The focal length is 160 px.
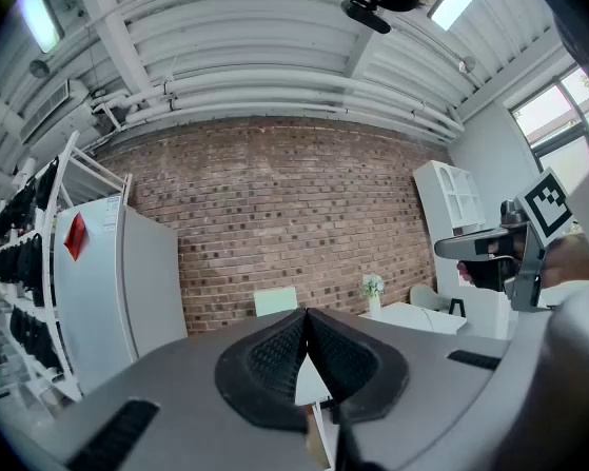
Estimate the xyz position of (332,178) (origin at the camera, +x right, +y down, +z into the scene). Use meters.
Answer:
(0.304, -0.461, 1.220)

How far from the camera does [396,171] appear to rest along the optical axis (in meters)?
1.37

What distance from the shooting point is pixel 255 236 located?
1055mm

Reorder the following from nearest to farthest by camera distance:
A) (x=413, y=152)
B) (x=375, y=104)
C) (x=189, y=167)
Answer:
(x=189, y=167) < (x=375, y=104) < (x=413, y=152)

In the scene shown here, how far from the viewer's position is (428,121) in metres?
1.28

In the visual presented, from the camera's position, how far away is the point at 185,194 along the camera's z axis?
1016mm

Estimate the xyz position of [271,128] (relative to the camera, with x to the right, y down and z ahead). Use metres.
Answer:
(-0.206, -0.923, 1.210)

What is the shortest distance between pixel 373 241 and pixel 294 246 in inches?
25.34

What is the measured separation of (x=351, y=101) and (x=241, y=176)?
1.17 meters

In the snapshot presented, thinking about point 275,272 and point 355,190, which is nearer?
point 275,272

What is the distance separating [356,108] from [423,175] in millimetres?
917

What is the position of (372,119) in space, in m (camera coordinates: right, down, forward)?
(0.812, -1.231, 1.349)

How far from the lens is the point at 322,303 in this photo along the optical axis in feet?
3.46

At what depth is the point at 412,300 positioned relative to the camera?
1.11 metres

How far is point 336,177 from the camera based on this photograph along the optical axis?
1.23 meters

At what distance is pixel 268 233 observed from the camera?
3.520 feet

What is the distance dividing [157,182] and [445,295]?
2640 mm

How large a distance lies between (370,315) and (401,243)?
2.283 feet

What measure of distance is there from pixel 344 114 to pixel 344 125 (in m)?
0.12

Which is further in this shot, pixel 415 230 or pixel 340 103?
pixel 415 230

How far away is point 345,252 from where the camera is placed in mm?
1140

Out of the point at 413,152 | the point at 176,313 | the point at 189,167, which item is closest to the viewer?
the point at 176,313

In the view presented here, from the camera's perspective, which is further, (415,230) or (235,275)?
(415,230)
